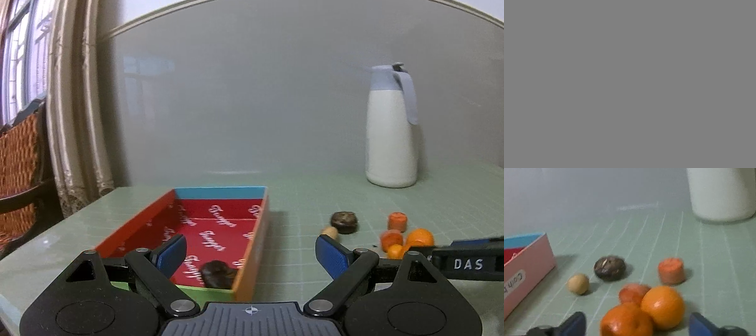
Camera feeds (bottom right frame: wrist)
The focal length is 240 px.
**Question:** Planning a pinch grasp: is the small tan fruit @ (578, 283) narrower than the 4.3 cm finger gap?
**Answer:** Yes.

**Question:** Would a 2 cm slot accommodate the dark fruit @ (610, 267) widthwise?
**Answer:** No.

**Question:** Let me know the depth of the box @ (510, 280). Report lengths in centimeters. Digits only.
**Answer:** 27.6

